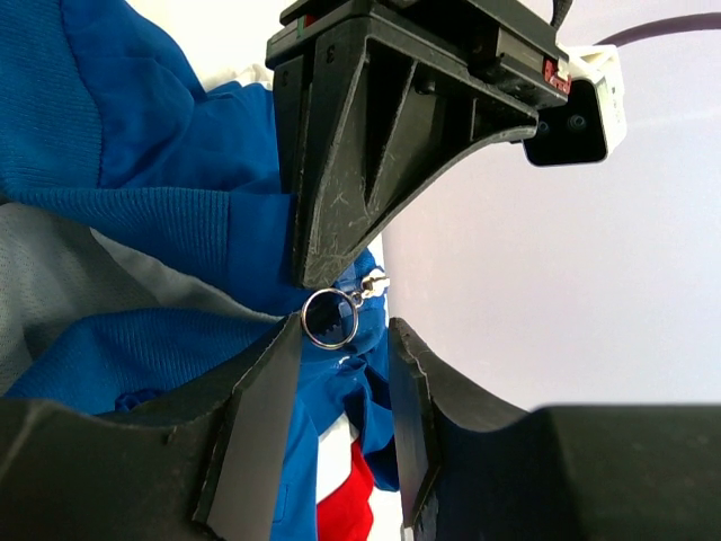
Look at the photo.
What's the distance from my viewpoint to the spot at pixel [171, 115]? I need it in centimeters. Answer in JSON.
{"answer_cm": 19.3}

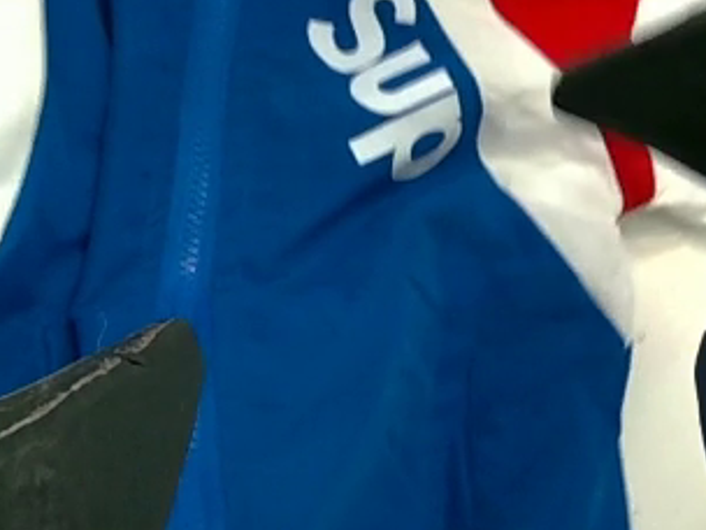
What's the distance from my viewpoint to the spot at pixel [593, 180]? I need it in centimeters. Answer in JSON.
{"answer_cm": 39.8}

